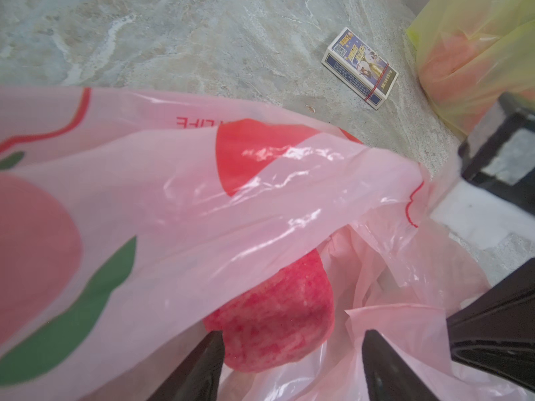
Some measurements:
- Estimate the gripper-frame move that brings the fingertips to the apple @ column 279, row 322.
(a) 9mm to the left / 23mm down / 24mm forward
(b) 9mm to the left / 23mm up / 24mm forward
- a
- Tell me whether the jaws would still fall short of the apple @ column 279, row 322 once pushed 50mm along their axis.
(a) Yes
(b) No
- b
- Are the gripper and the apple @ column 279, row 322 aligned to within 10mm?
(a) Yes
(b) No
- b
